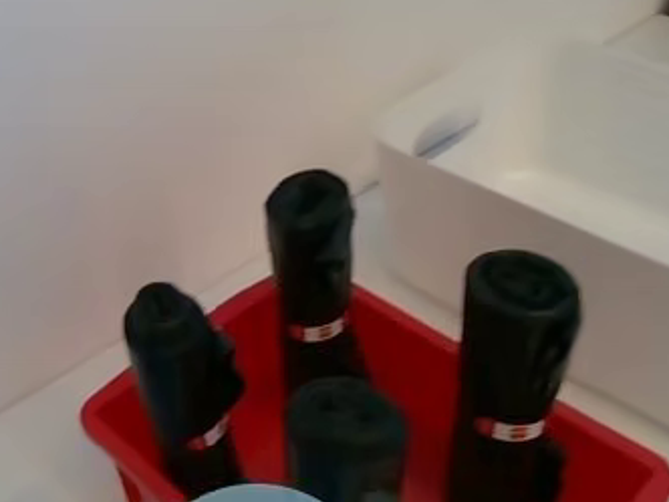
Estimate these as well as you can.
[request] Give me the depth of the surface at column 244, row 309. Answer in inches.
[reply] 18.5 in
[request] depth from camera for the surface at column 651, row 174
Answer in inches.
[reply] 24.4 in
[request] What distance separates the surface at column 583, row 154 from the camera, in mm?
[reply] 648 mm
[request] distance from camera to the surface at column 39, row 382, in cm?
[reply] 51.4 cm
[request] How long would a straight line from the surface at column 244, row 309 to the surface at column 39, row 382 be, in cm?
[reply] 16.2 cm
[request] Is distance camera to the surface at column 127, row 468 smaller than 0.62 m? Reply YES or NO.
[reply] YES
